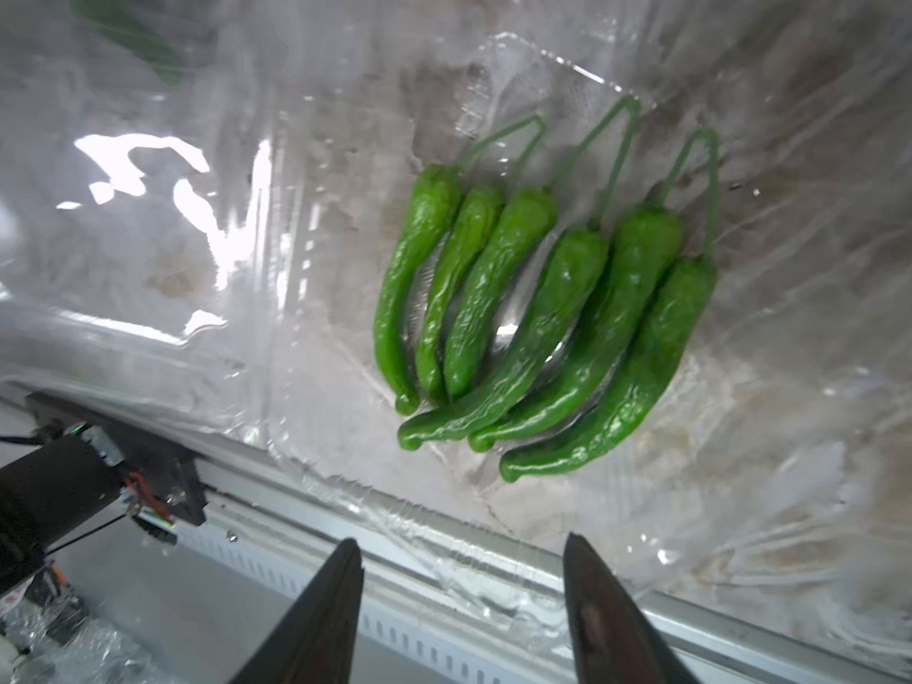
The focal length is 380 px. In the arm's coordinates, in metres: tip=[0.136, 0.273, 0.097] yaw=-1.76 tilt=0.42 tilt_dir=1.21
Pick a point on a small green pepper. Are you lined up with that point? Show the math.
Small green pepper: pixel (575, 264)
Where the gripper would land: (526, 431)
Offset right in the image ≈ 0.011 m
Offset up in the image ≈ 0.058 m
Image right, in the arm's axes = (cos(yaw), sin(yaw)) = (cos(-1.76), sin(-1.76)) = (-0.188, -0.982)
Image up, in the arm's axes = (-sin(yaw), cos(yaw)) = (0.982, -0.188)
Move = offset right × image right + offset up × image up = 0.011 × (-0.188, -0.982) + 0.058 × (0.982, -0.188) = (0.055, -0.022) m
New position = tip + move = (0.136, 0.273) + (0.055, -0.022) = (0.191, 0.251) m
Distance to move = √(0.055² + (-0.022)²) = 0.059 m
Lined up (within 0.02 m)? 0.059 ≥ 0.02, so no
